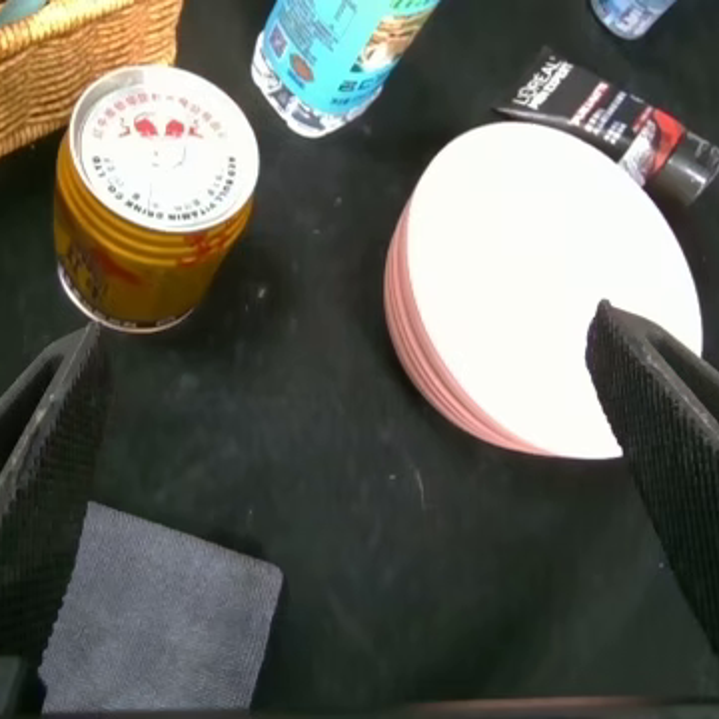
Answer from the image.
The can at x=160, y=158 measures 0.060 meters across.
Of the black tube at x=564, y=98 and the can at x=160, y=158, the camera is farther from the black tube.
